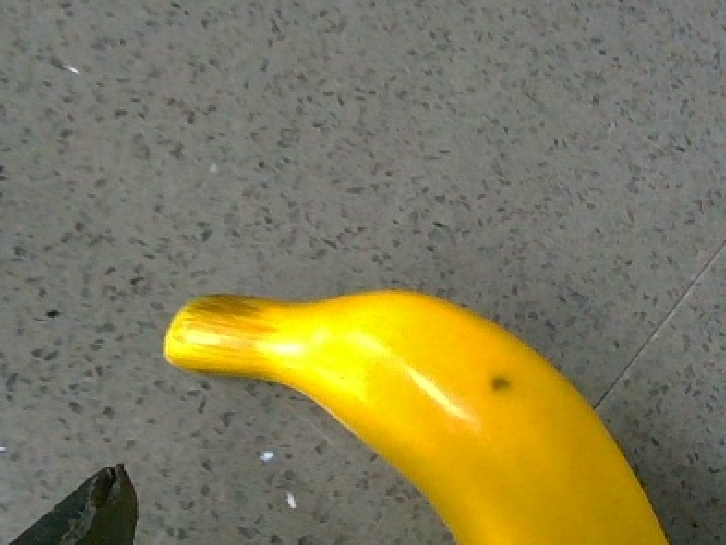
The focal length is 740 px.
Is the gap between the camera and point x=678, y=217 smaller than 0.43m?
Yes.
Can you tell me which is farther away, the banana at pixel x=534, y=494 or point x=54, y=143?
Point x=54, y=143 is further.
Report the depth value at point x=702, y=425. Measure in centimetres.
It's 18.0cm away.
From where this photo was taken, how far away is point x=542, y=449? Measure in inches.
Maybe 5.3in.
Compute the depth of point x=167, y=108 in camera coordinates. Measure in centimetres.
Somewhere near 18.9cm.
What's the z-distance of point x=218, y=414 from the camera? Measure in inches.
It's about 6.5in away.
